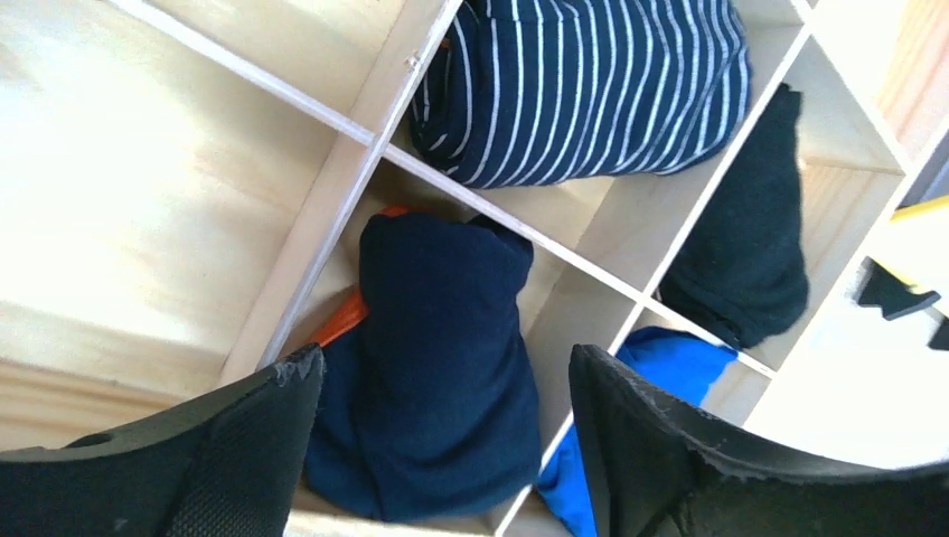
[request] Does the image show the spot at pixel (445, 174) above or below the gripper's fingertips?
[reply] Above
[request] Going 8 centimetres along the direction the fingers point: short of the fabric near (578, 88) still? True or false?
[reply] False
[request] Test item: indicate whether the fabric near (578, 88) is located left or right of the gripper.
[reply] right
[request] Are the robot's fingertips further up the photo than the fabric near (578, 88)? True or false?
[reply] False
